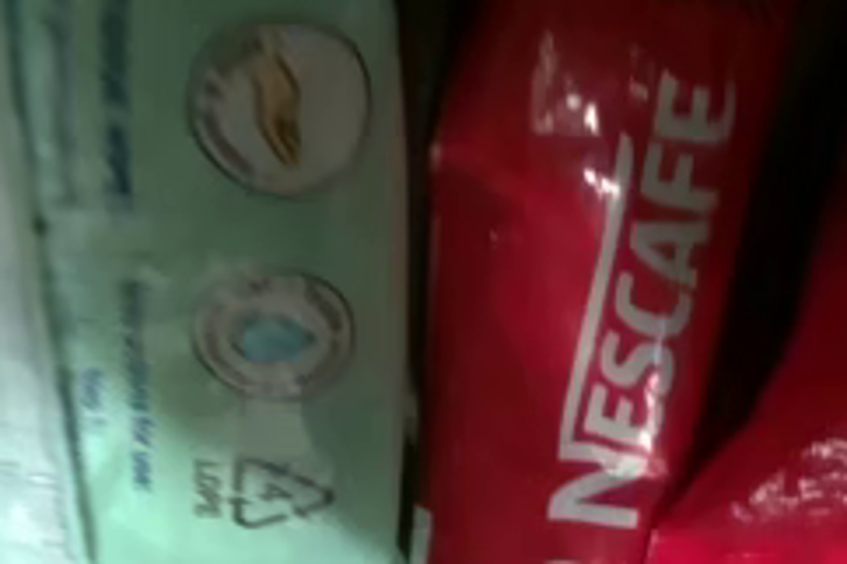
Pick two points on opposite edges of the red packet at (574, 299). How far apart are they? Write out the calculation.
Real span ≈ 2.7 cm
Edges: (436, 267), (715, 332)
Span in the image = sqrt((715 - 436)^2 + (332 - 267)^2) = 286 px
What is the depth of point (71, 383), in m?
0.089
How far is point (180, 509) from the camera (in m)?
0.099
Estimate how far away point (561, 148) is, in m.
0.094
